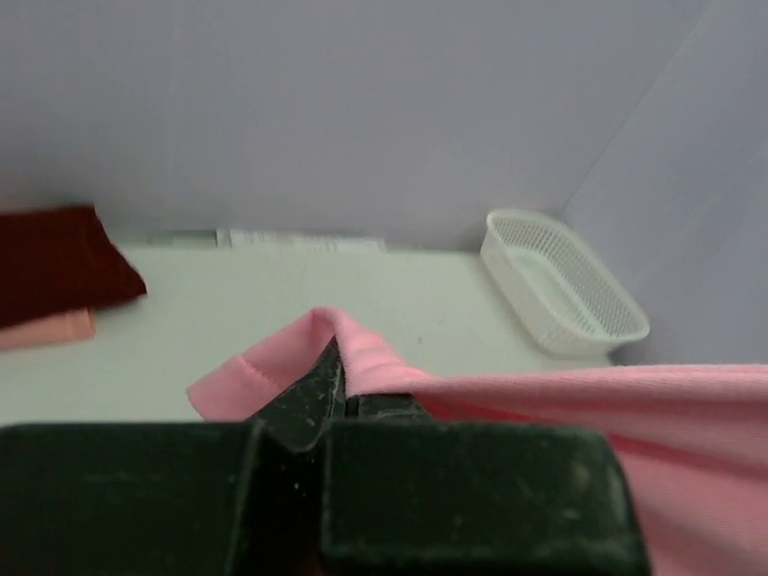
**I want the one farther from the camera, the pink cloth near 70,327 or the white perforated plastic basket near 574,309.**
The white perforated plastic basket.

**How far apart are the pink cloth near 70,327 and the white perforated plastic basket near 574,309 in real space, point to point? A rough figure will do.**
Roughly 84 centimetres.

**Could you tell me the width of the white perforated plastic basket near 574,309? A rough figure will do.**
Roughly 34 centimetres.

